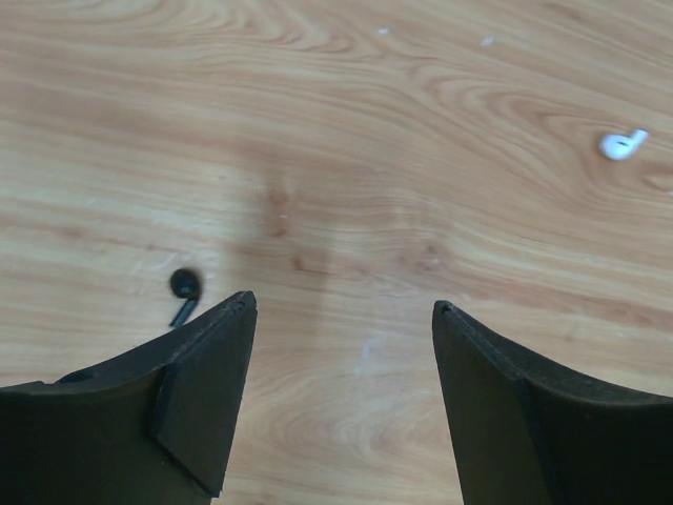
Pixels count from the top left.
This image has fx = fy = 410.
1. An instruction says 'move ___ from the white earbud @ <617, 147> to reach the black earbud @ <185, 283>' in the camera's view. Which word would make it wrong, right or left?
right
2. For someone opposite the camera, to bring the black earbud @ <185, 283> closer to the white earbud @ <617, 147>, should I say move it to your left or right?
left
